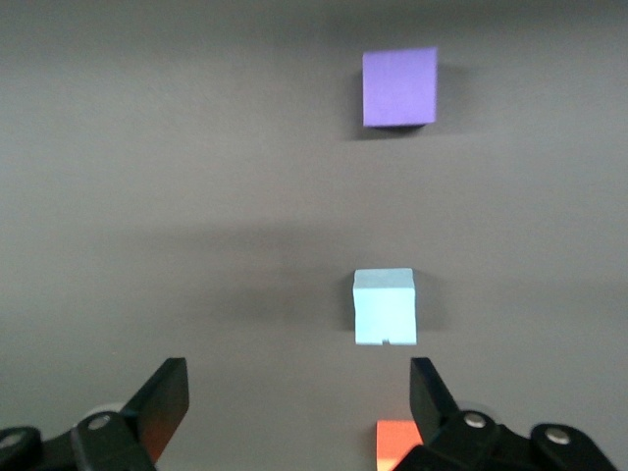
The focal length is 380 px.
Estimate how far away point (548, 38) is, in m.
0.348
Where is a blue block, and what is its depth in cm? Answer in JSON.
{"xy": [385, 307], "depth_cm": 35.6}
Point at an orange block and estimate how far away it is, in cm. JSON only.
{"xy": [397, 444], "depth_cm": 43.5}
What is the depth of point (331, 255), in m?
0.428
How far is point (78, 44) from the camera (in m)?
0.415
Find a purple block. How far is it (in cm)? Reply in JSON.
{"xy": [399, 87], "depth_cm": 32.7}
